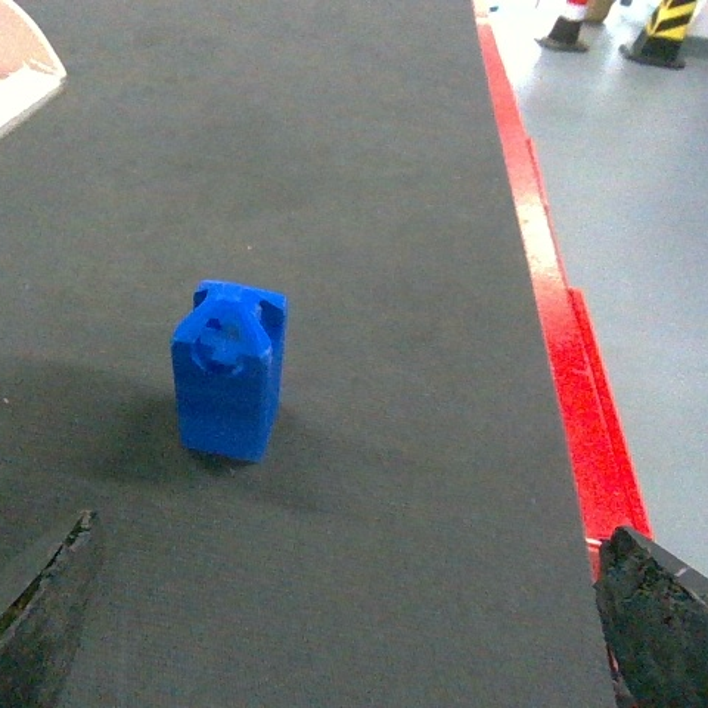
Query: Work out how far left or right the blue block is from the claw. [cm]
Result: 4.0 to the left
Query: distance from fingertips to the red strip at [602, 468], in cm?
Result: 28.7
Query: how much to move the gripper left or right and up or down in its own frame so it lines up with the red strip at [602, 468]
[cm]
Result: 16.3 to the right; 14.7 down
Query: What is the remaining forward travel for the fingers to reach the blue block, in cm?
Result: 15.3
